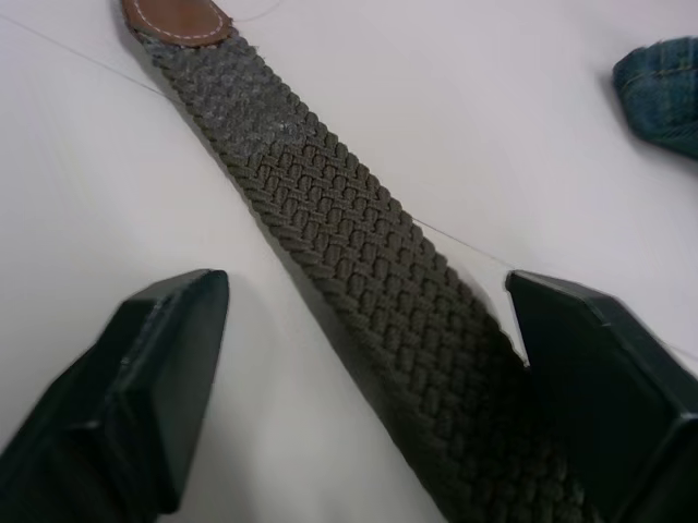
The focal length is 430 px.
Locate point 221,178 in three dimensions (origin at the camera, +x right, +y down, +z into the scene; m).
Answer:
(-0.033, -0.021, 0.115)

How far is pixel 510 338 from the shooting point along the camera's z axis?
0.299ft

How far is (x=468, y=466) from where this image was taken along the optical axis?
0.243ft

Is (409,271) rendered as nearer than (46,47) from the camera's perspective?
Yes

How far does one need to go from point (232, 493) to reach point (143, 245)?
0.194ft

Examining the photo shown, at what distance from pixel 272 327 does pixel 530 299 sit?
0.181 feet

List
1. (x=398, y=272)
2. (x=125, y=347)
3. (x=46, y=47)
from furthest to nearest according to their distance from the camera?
(x=46, y=47), (x=398, y=272), (x=125, y=347)

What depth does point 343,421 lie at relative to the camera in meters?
0.092

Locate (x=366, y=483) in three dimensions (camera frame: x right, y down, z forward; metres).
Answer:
(0.004, 0.046, 0.089)

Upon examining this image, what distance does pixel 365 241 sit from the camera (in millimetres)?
92

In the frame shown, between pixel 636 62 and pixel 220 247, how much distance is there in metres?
0.164

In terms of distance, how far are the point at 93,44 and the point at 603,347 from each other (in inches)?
5.87

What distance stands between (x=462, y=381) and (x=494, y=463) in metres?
0.015

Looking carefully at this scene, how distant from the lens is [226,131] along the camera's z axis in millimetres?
104

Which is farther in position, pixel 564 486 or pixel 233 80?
pixel 233 80

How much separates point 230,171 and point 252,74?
28mm

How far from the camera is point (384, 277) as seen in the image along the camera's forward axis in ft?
0.289

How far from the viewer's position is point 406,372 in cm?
7.9

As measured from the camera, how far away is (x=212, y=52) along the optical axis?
0.371 feet

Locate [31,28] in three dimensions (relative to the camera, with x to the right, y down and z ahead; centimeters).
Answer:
(-9.2, -6.7, 12.6)

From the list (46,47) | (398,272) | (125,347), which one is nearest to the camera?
(125,347)

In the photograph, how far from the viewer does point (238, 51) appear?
0.377ft
